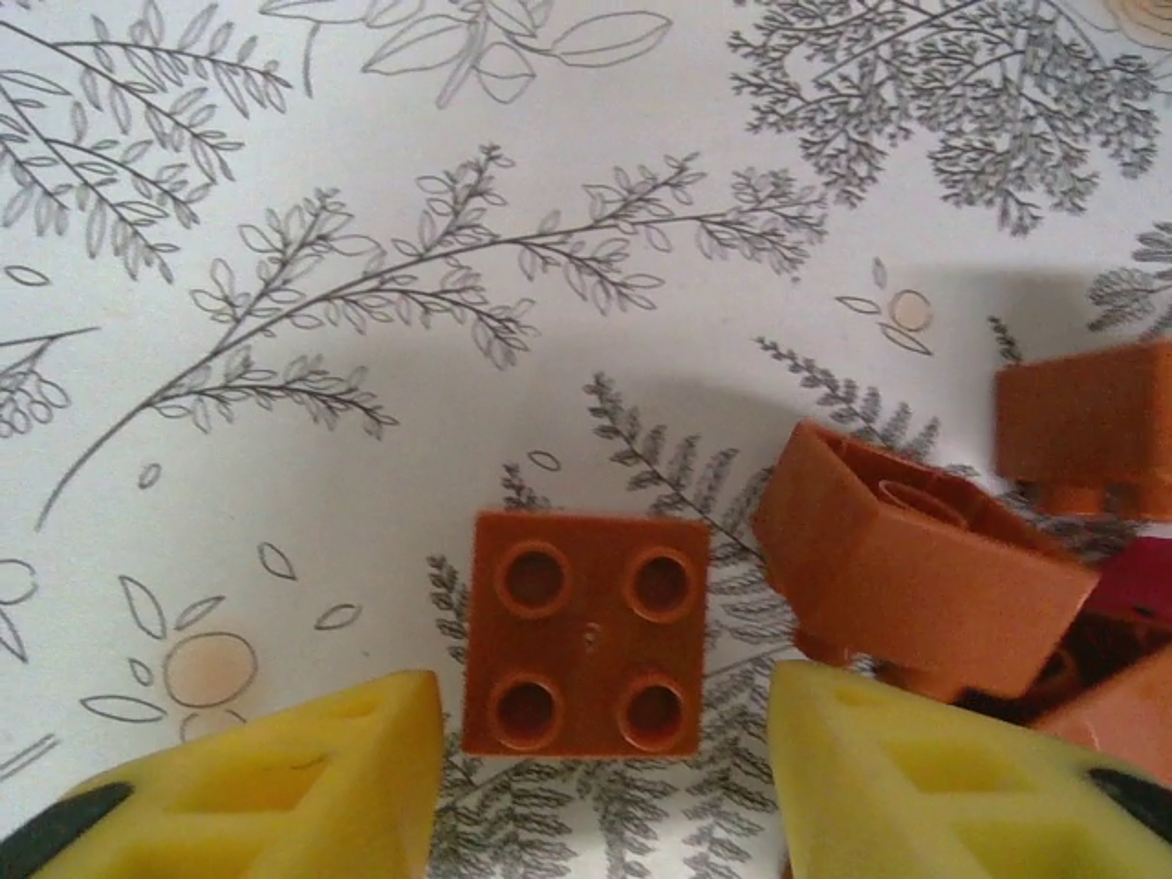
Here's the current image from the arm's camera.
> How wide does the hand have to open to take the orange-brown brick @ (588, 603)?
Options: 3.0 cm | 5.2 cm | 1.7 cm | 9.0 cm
3.0 cm
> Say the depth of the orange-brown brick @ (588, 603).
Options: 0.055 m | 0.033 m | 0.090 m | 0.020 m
0.090 m
